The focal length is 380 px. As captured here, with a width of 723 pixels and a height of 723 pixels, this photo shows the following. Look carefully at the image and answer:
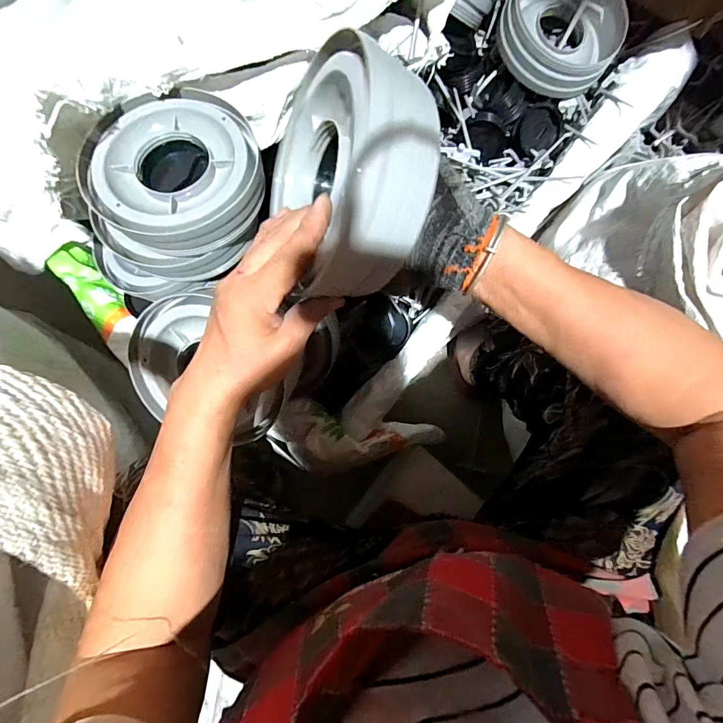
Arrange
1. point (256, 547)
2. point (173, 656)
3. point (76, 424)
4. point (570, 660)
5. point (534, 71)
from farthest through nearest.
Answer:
point (534, 71) > point (256, 547) > point (173, 656) > point (76, 424) > point (570, 660)

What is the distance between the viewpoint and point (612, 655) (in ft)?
0.624

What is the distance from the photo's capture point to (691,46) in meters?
0.477

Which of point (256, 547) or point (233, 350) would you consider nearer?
point (233, 350)

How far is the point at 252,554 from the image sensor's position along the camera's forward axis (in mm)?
363

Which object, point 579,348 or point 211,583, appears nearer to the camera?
point 579,348

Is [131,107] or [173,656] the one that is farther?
[131,107]

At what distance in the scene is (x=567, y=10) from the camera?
1.623ft

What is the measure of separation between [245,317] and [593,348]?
228mm

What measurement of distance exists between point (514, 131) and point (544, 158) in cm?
7.1

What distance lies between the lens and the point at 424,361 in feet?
1.708

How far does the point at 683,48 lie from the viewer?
18.82 inches

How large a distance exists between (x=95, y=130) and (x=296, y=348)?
1.037 ft

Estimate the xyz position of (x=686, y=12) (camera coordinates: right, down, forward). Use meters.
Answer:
(0.440, -0.472, 0.471)

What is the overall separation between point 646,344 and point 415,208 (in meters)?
0.171

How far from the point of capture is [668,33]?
481mm

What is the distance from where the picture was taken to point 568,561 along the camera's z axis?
1.146 ft

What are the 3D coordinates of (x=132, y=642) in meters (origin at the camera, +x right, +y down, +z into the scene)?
(-0.147, 0.182, 0.267)

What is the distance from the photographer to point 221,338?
0.244 m

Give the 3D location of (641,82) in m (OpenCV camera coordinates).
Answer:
(0.382, -0.381, 0.483)

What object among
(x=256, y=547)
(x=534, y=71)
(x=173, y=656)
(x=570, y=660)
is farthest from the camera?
(x=534, y=71)

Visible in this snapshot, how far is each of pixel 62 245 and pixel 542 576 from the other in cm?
67.8

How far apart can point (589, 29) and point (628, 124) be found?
0.140 m
